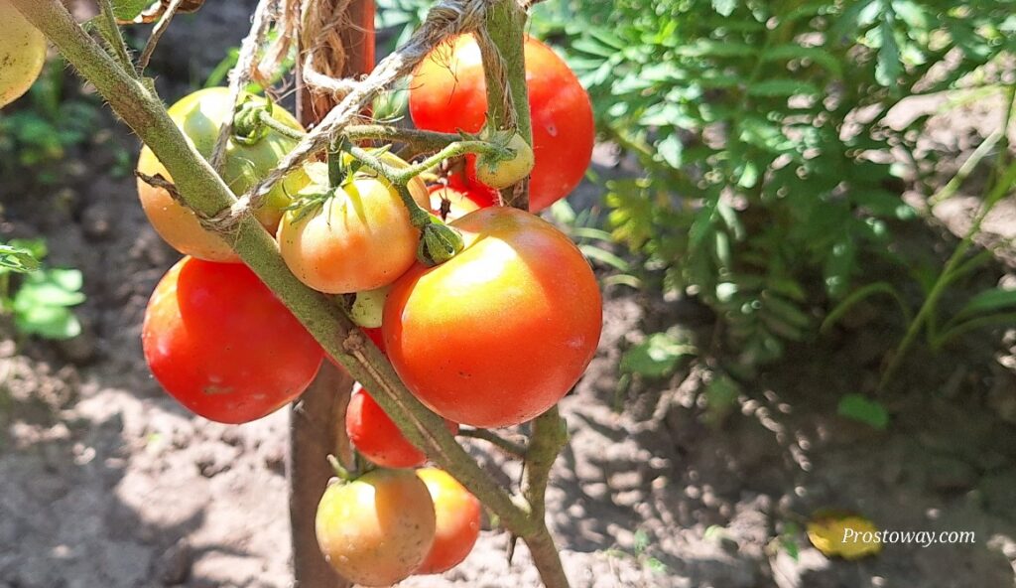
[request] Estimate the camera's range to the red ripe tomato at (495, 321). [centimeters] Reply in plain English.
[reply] It's roughly 31.6 centimeters from the lens.
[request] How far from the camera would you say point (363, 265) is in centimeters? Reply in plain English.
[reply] I'd estimate 32.2 centimeters.
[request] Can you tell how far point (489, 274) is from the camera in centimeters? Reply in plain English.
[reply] The depth is 31.7 centimeters.
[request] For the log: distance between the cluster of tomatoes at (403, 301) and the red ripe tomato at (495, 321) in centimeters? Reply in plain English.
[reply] About 3.1 centimeters.
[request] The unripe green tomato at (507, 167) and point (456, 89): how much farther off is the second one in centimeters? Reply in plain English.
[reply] Roughly 5.4 centimeters.
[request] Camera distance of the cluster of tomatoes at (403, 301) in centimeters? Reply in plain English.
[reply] About 32.7 centimeters.
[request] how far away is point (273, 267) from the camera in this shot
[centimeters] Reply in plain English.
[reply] It's about 34.4 centimeters away.
